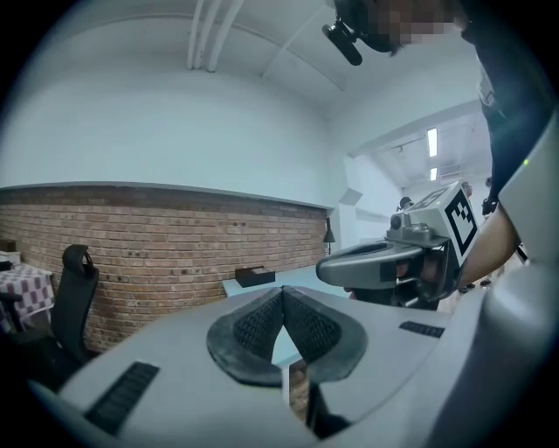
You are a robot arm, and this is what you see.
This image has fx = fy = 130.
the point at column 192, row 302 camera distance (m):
0.782
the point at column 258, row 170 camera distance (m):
1.049
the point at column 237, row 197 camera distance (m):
1.067
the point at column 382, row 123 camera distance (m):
1.062
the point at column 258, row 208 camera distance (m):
1.164
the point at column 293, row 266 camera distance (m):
1.293
